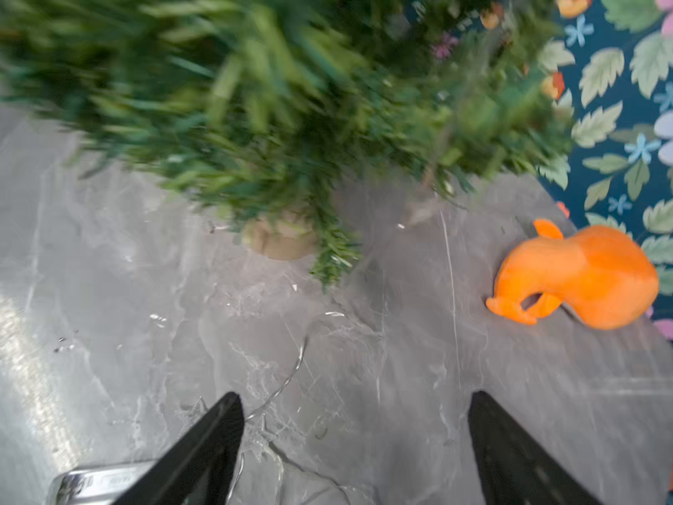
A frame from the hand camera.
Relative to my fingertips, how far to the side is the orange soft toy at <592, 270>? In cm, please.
28.3 to the right
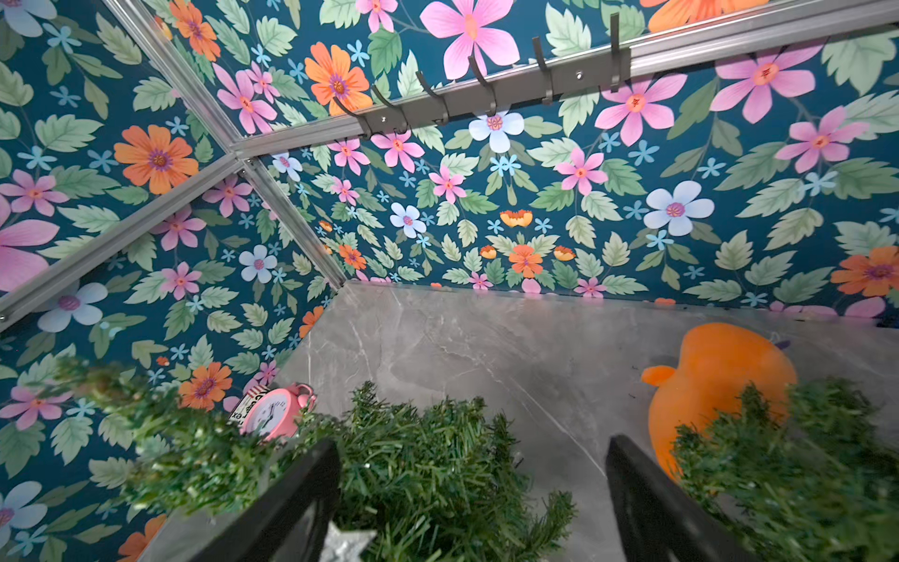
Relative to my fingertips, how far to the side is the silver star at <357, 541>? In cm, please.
5.8 to the left
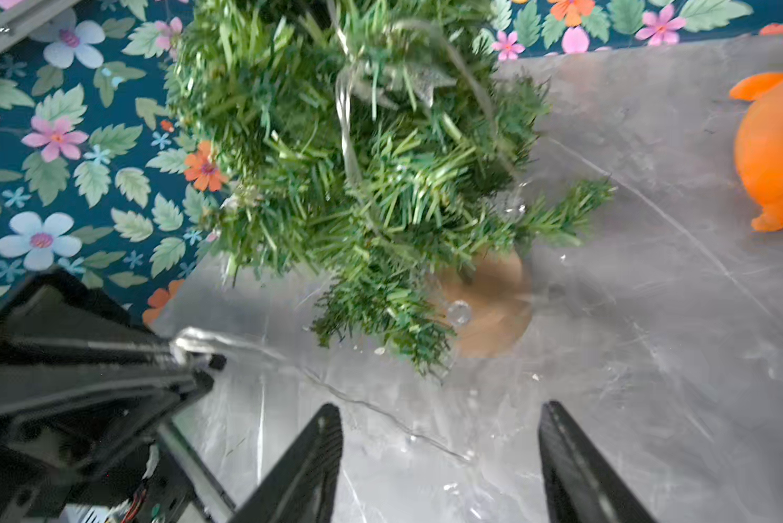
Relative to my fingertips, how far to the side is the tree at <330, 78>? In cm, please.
4.5 to the left
